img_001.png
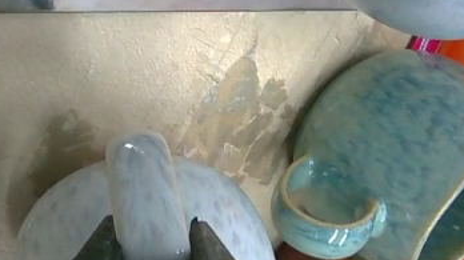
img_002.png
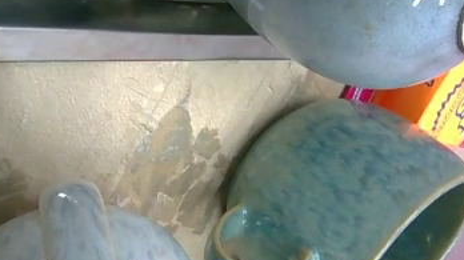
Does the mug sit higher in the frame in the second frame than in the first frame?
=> no
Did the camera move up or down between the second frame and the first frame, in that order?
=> down
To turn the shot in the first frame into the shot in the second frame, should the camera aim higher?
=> yes
